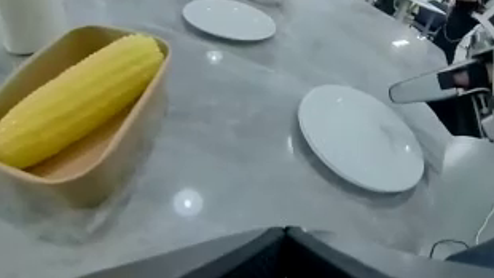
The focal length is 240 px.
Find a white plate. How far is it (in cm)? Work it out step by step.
Location: (354, 133)
Opposite edges: (311, 89), (409, 188)
Span in pixels = √((409 - 311)² + (188 - 89)²) = 139 px
True span ≈ 15.3 cm
Distance from the camera = focal length × true span / span in pixels = 240 × 15.3 / 139 = 26.4 cm
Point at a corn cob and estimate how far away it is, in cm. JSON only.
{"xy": [59, 114], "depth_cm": 13.0}
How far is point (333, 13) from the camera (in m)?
0.620
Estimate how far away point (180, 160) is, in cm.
18.3
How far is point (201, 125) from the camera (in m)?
0.215
